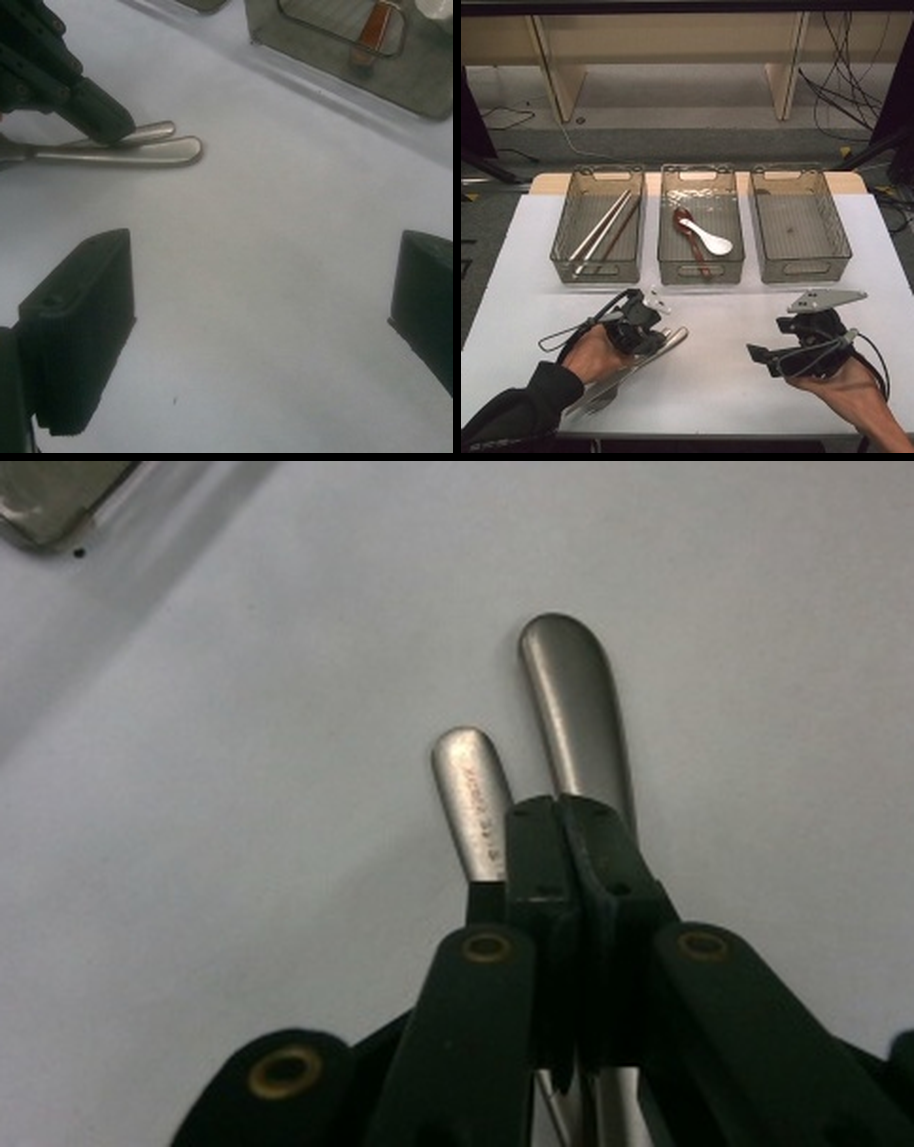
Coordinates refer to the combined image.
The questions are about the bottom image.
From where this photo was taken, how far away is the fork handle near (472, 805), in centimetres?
It's roughly 12 cm from the lens.
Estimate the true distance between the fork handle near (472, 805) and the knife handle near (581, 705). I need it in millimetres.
Roughly 29 mm in a straight line.
